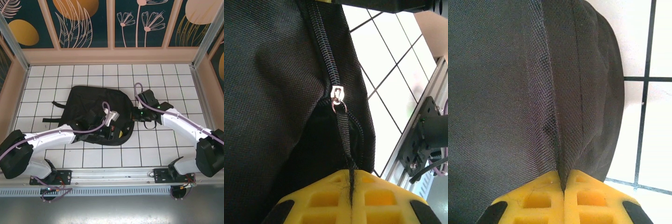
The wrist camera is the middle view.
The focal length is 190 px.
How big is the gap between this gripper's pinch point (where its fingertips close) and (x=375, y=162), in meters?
0.198

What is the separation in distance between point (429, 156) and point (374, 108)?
0.181 m

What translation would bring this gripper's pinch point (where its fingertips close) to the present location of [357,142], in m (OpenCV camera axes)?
(0.007, -0.014, 0.031)

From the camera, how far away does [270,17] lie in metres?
0.113

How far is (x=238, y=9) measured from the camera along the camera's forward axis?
0.106 metres

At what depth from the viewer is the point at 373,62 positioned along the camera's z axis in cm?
32.0

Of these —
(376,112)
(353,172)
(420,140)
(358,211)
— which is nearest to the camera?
(358,211)

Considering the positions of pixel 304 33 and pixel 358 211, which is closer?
pixel 358 211

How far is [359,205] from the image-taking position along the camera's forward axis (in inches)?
2.42

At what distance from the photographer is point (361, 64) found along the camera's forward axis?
30.0 cm

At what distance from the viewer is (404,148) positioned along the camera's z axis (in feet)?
1.049

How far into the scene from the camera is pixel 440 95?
0.481 metres

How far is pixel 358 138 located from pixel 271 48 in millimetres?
78

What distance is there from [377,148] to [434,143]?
13.2cm

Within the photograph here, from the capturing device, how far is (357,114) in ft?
0.405

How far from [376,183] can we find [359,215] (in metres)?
0.022

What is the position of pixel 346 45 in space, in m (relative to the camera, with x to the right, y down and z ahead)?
(0.007, -0.044, 0.122)

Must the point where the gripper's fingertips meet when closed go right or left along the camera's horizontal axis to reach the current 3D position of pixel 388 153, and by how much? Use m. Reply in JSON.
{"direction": "right", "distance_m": 0.080}

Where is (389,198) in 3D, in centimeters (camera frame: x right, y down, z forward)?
(2.1, 3.3, 7.0)

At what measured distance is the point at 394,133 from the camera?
32.1 centimetres

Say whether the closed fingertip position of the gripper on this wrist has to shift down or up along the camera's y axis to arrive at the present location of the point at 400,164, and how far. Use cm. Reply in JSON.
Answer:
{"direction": "down", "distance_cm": 5.7}

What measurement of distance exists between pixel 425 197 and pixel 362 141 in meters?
0.310

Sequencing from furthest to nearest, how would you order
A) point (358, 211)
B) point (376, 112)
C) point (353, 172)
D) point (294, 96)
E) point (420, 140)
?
point (420, 140) → point (376, 112) → point (294, 96) → point (353, 172) → point (358, 211)

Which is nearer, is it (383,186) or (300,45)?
(383,186)

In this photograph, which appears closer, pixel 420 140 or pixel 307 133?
pixel 307 133

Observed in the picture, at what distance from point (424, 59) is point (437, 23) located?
15.5cm

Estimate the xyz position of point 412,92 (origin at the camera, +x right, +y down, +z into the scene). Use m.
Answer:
(0.165, -0.042, 0.388)
